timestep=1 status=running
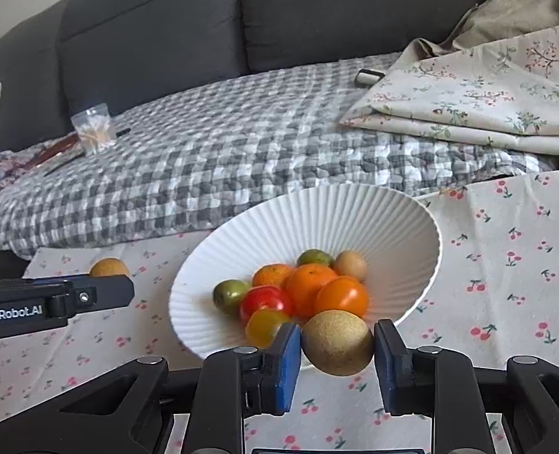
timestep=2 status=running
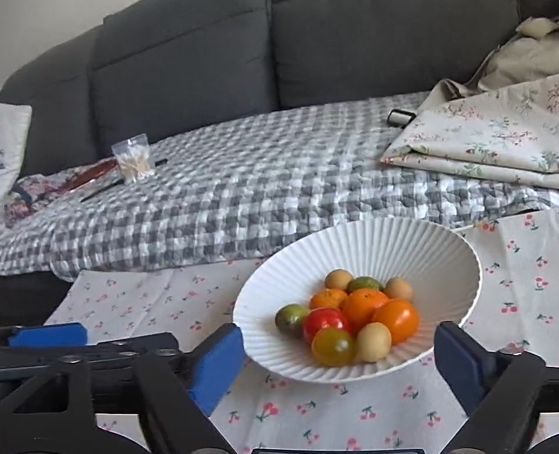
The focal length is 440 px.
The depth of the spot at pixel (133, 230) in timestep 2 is 0.61 m.
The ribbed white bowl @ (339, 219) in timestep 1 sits 0.39 m from the camera.
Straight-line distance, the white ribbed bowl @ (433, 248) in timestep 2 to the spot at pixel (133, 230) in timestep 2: 0.42 m.
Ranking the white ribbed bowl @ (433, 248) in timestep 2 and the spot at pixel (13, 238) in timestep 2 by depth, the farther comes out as the spot at pixel (13, 238) in timestep 2.
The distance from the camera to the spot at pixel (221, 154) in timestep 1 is 0.52 m.
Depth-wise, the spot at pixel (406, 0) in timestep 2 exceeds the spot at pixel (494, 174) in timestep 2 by 0.37 m.
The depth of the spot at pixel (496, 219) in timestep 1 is 0.34 m.
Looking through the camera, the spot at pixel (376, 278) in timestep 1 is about 0.32 m away.
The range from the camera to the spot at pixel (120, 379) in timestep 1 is 0.08 m.
